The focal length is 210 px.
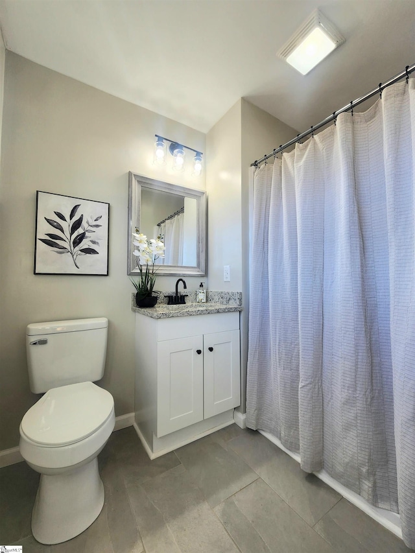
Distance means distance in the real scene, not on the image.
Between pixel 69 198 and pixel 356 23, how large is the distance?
2015mm

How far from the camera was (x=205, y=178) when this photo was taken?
6.76 feet

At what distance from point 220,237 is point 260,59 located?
1205 millimetres

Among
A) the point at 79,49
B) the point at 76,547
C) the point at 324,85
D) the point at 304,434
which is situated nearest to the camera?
the point at 76,547

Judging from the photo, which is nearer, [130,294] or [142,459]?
[142,459]

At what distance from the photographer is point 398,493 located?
825 mm

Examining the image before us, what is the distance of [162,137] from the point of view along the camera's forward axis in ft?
5.97

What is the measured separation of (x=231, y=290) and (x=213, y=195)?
0.90 meters

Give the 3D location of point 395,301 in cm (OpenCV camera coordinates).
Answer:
(77, 10, 87)

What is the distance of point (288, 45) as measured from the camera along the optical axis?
51.6 inches

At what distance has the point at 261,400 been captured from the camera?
1.50m

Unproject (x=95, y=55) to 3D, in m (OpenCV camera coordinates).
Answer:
(-0.72, -1.43, 1.38)

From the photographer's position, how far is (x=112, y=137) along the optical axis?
165 centimetres

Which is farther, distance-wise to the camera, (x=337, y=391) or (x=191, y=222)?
(x=191, y=222)

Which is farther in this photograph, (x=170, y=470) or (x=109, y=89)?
(x=109, y=89)

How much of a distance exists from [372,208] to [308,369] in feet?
2.87

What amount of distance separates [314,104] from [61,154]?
2006mm

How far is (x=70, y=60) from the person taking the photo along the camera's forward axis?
141 centimetres

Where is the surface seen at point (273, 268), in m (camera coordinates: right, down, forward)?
(0.45, -0.06, 1.43)

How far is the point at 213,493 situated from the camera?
108 centimetres

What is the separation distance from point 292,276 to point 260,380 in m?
0.77

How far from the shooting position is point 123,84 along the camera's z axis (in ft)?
5.19

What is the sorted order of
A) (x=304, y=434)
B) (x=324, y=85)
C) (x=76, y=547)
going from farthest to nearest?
(x=324, y=85)
(x=304, y=434)
(x=76, y=547)
